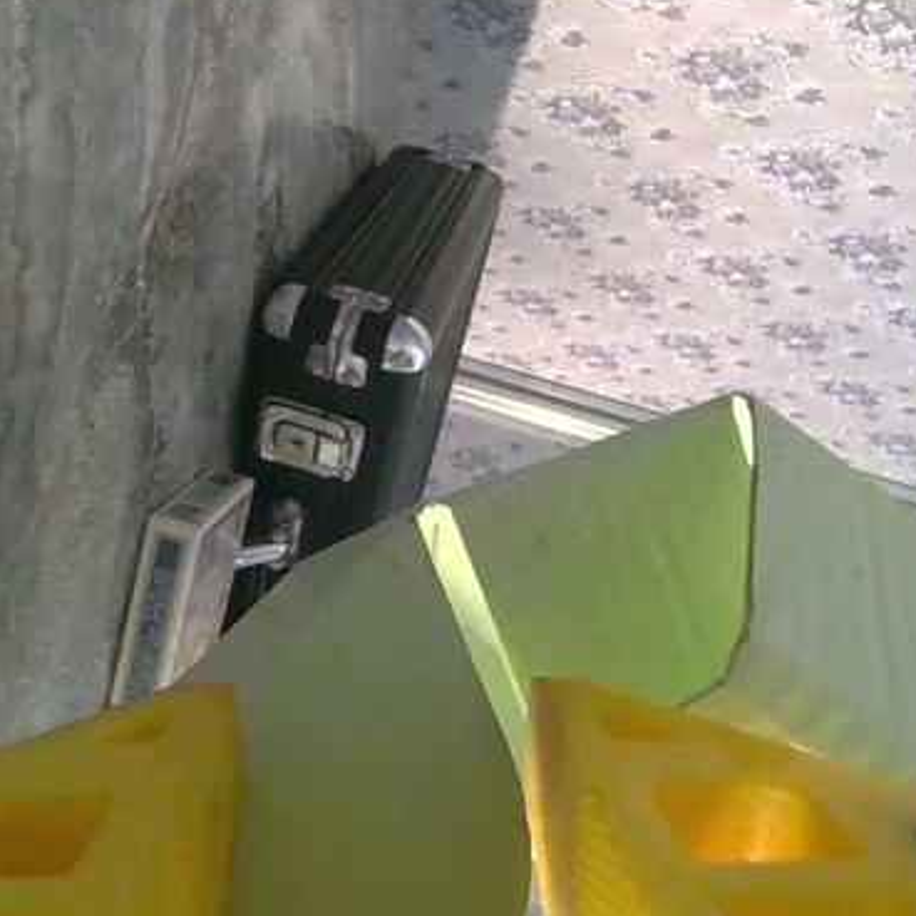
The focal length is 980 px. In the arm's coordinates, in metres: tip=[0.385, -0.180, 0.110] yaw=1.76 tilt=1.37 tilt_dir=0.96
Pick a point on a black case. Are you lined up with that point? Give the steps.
Black case: at (361, 328)
Going straight down, the gripper lands at: (314, 712)
Error right in the image: about 0.125 m
Error up in the image: about -0.225 m, ignoring height (the point only appears above the landing spot because of the viewpoint)
Image right, in the arm's axes = (cos(yaw), sin(yaw)) = (cos(1.76), sin(1.76)) = (-0.188, 0.982)
Image up, in the arm's axes = (-sin(yaw), cos(yaw)) = (-0.982, -0.188)
Move = error right * image right + error up * image up = 0.125 * (-0.188, 0.982) + (-0.225) * (-0.982, -0.188) = (0.197, 0.165) m
New position = tip + move = (0.385, -0.180) + (0.197, 0.165) = (0.582, -0.015) m
Length of the move = sqrt(0.197^2 + 0.165^2) = 0.257 m
Lined up (within 0.02 m)? 0.257 >= 0.02, so no
